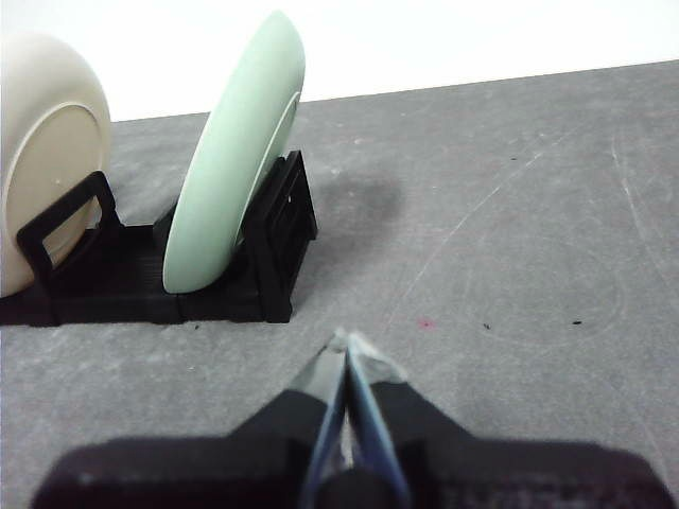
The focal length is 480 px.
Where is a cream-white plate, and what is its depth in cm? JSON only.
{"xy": [48, 148], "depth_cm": 32.7}
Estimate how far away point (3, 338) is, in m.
0.354
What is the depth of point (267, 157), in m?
0.280
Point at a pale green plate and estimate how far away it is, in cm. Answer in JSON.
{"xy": [228, 171], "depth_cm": 24.2}
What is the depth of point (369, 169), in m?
0.518
